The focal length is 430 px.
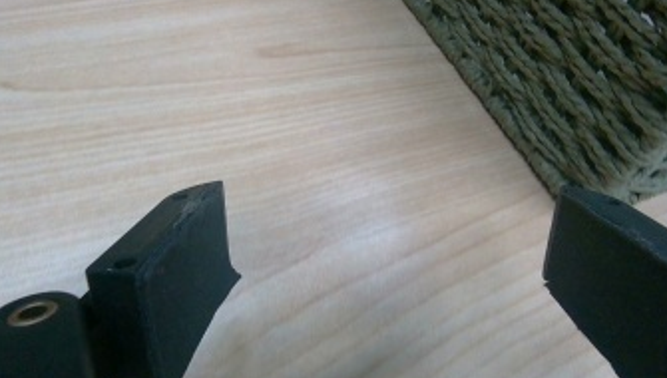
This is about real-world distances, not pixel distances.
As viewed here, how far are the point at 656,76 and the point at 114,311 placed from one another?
0.473 feet

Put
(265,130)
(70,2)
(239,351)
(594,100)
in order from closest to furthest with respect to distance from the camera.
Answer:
(239,351)
(594,100)
(265,130)
(70,2)

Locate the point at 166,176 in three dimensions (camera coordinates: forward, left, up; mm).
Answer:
(144, 55, 4)

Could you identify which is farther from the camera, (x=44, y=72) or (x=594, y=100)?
(x=44, y=72)

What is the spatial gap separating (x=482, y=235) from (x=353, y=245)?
0.152ft

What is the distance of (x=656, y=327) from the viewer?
6.8cm

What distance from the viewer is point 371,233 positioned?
143 millimetres

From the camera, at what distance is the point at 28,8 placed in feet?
0.585

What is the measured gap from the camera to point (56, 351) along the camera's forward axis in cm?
5.5

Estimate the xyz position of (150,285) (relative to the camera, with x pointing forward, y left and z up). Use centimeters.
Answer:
(6.6, 2.8, -1.5)

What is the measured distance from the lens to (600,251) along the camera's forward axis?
8.0 centimetres

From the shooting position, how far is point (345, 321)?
125mm

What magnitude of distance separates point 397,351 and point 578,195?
65mm

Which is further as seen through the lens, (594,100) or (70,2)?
(70,2)

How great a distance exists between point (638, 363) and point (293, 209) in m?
0.100

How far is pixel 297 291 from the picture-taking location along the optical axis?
0.128m

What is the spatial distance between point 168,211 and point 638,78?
0.434ft

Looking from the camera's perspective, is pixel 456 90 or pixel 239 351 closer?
pixel 239 351

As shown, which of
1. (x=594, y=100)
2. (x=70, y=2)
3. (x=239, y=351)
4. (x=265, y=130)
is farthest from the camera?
(x=70, y=2)

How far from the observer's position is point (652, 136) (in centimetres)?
12.6

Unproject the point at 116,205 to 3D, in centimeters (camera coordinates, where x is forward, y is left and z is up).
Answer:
(13.6, 6.7, -0.5)

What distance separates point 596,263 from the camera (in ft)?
0.268
